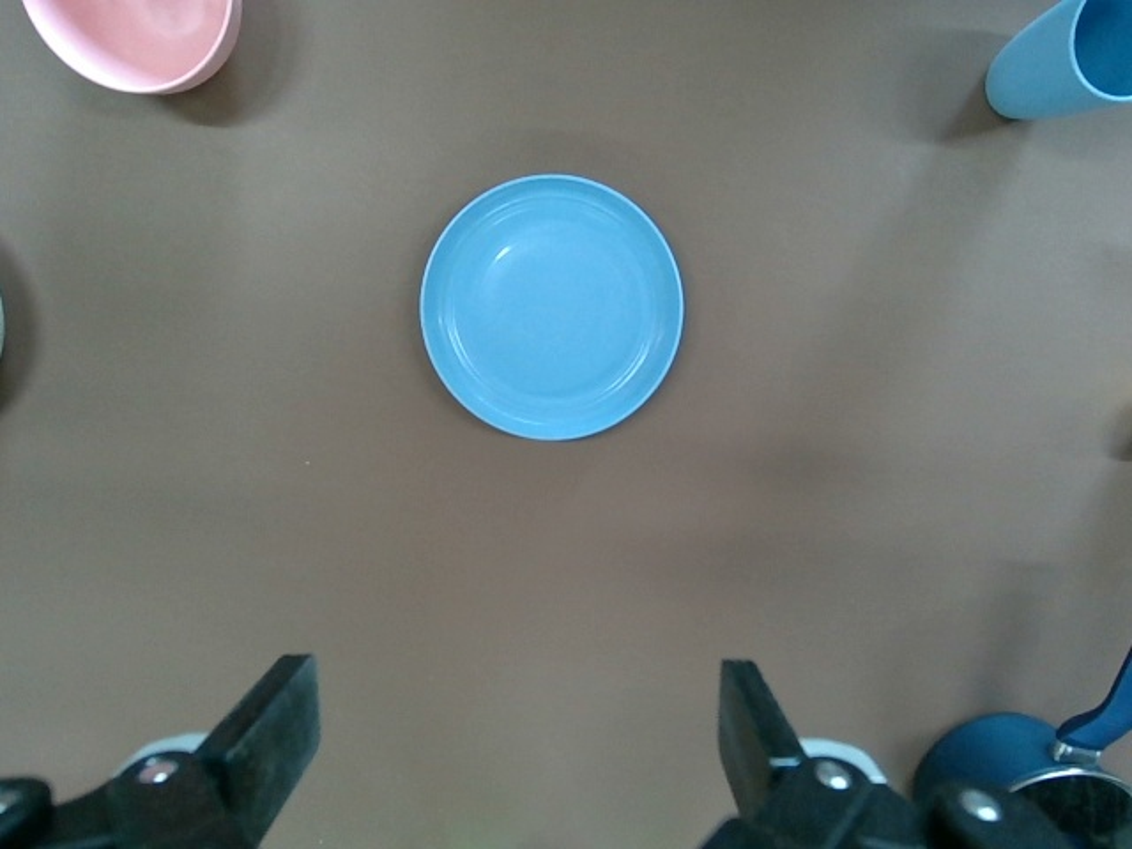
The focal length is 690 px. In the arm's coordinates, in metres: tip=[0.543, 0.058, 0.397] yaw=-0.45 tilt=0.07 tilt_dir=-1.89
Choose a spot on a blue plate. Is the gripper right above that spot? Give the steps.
Blue plate: pixel (552, 296)
Going straight down, the gripper lands at: (547, 411)
Offset right in the image ≈ 0.005 m
Offset up in the image ≈ 0.090 m
Image right, in the arm's axes = (cos(yaw), sin(yaw)) = (cos(-0.45), sin(-0.45)) = (0.900, -0.435)
Image up, in the arm's axes = (-sin(yaw), cos(yaw)) = (0.435, 0.900)
Move = offset right × image right + offset up × image up = 0.005 × (0.900, -0.435) + 0.090 × (0.435, 0.900) = (0.044, 0.079) m
Target = tip + move = (0.543, 0.058) + (0.044, 0.079) = (0.587, 0.137) m
Distance to move = √(0.044² + 0.079²) = 0.090 m
Lined up (within 0.02 m)? 0.090 ≥ 0.02, so no
